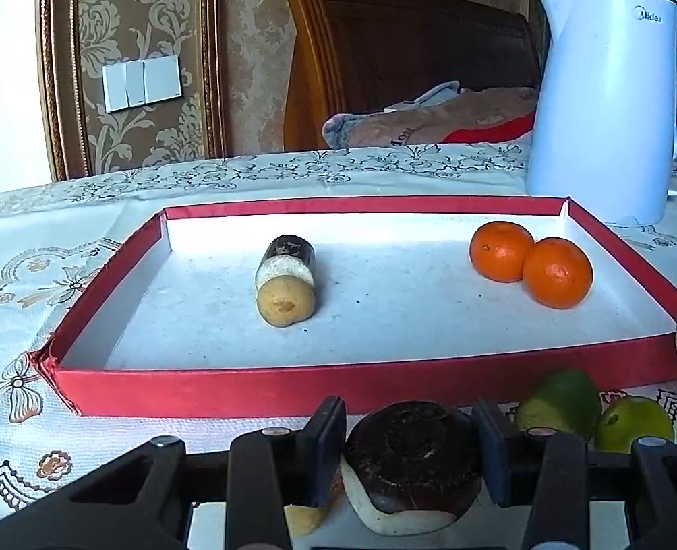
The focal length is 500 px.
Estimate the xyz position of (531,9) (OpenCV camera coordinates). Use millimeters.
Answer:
(1063, -1555, 2475)

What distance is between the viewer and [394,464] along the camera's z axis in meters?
0.120

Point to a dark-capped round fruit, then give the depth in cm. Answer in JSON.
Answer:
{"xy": [410, 469], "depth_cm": 11.8}

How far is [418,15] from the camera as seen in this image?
1.540 meters

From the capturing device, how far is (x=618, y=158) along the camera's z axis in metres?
0.401

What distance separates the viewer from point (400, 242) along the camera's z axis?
372 mm

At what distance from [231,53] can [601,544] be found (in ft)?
3.950

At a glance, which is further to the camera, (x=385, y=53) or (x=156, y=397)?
(x=385, y=53)

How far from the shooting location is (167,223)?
1.202 feet

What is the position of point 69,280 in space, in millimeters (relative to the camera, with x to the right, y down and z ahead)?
(-204, 3, 344)

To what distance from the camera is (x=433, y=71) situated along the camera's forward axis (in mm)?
1616

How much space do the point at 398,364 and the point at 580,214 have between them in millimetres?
235

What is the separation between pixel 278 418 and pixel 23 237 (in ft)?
1.232

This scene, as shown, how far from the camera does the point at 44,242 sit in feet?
1.375

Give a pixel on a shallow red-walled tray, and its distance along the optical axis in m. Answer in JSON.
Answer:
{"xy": [360, 381], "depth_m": 0.203}

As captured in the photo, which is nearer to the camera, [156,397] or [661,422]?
[661,422]

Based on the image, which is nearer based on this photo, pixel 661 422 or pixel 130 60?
pixel 661 422

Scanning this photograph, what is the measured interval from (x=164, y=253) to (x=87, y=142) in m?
0.644

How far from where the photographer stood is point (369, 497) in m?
0.119
